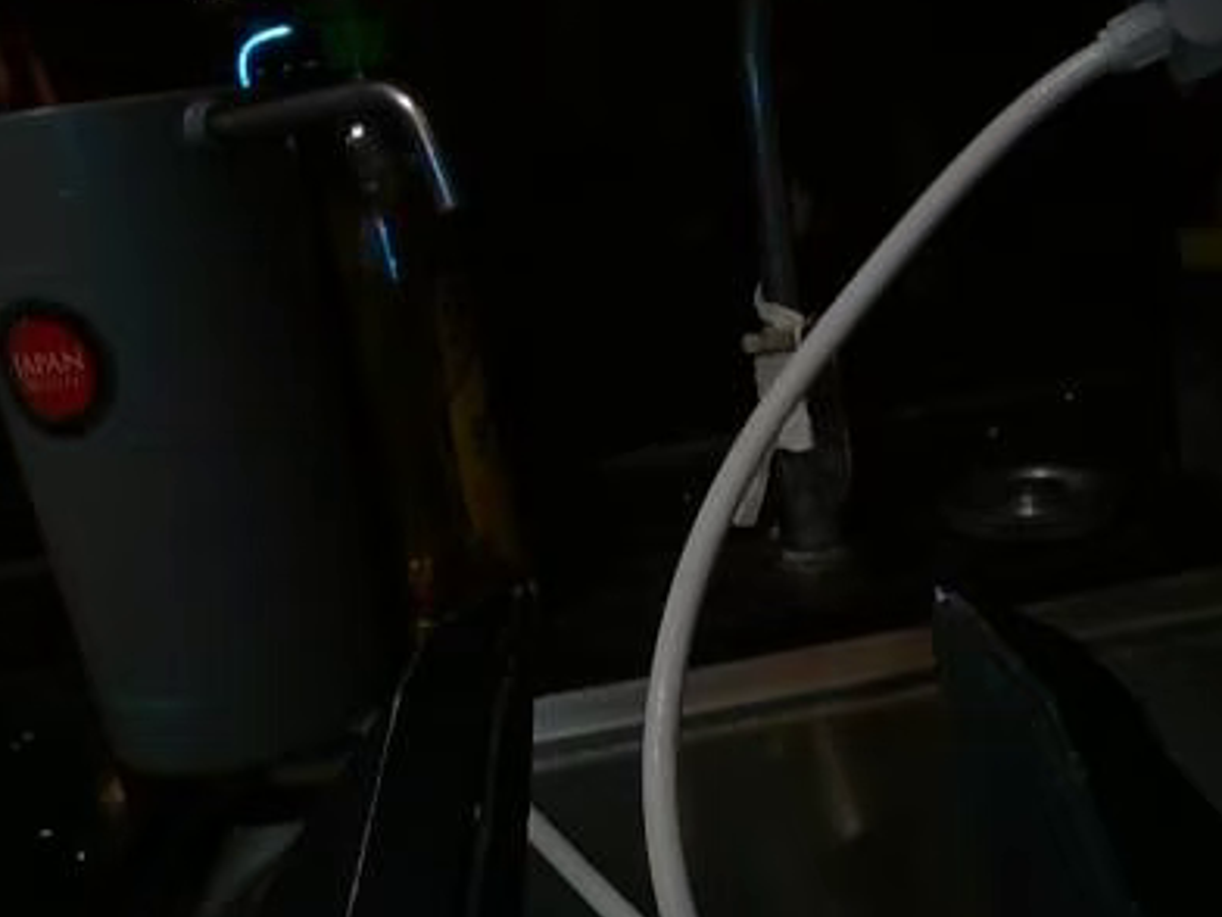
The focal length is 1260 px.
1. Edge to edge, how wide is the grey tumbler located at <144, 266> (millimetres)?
123 millimetres
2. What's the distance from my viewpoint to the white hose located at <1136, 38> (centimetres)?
41.5 centimetres
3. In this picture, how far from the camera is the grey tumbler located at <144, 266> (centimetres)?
42.9 centimetres
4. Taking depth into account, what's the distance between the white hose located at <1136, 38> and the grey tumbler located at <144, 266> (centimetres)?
34.0 centimetres
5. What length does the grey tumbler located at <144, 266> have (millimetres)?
248 millimetres
